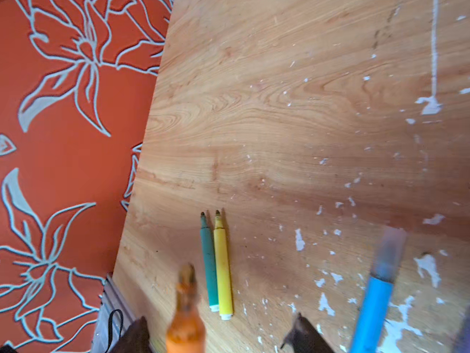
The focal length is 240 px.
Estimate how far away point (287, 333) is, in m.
0.227
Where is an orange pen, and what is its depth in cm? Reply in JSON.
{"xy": [185, 342], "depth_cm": 8.5}
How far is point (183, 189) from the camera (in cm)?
41.7
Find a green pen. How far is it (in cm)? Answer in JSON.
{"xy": [209, 267], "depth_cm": 31.1}
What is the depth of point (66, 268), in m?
0.577
